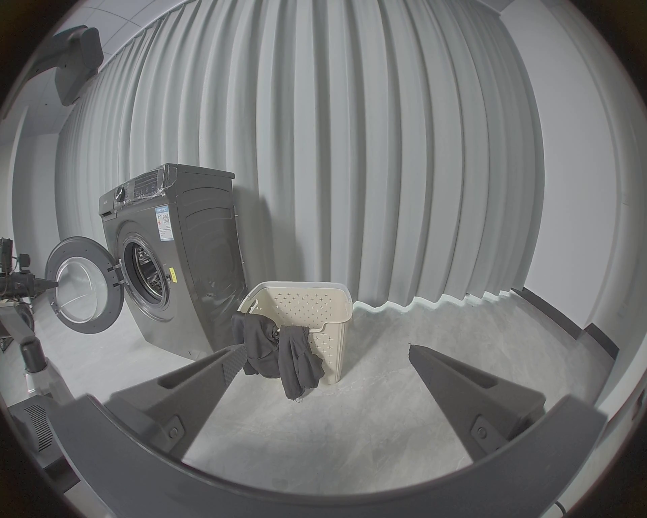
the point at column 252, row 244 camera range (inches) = 40.1
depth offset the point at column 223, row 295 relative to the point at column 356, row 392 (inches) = 5.2
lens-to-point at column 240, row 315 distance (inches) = 19.9
